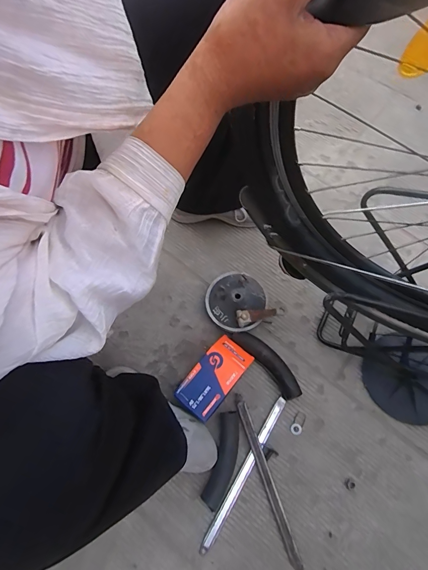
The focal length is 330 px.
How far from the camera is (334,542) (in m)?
0.566

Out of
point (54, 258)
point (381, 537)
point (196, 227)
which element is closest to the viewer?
point (54, 258)

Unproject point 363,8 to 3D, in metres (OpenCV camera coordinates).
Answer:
(0.089, -0.165, 0.199)

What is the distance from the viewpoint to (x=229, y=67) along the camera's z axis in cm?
21.4

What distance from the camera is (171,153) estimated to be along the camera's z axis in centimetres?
23.8

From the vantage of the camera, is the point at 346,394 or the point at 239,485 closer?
the point at 239,485

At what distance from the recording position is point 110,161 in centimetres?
24.9

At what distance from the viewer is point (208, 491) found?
585mm

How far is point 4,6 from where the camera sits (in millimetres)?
165

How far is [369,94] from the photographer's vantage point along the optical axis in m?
0.958

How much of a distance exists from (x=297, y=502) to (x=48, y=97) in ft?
2.212

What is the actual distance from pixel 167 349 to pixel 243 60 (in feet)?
1.838

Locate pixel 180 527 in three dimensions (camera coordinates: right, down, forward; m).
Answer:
(-0.057, 0.417, 0.573)

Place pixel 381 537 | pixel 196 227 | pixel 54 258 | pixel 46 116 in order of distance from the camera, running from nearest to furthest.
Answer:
1. pixel 46 116
2. pixel 54 258
3. pixel 381 537
4. pixel 196 227

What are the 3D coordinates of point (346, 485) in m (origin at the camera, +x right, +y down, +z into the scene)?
(0.235, 0.356, 0.592)

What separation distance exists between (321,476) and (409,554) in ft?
0.565

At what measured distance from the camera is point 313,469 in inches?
23.78

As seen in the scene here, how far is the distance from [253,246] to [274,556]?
0.584 m

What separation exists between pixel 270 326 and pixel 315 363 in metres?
0.116

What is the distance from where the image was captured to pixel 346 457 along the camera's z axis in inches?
24.00

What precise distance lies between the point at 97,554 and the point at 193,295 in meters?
0.483

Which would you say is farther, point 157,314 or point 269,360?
point 157,314

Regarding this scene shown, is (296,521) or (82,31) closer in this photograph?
(82,31)
